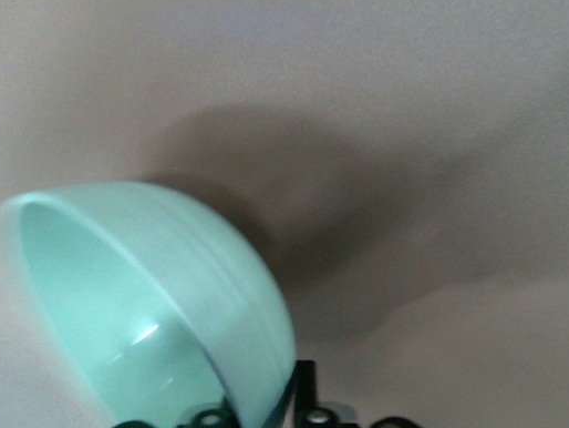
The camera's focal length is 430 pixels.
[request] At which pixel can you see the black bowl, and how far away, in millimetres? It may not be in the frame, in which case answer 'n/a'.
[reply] n/a
[request] Would pixel 334,418 be more than 50 millimeters from the camera in this shot? Reply YES or NO.
[reply] YES
[request] Please report the distance between the lens and pixel 239,135. Report lengths in millimetres. Roughly is fine.
[reply] 185 millimeters
[request] Seen from the camera, which is farther off, pixel 12,324 or the green bowl at 147,303? It may not be in the frame, in which case answer 'n/a'.
[reply] pixel 12,324
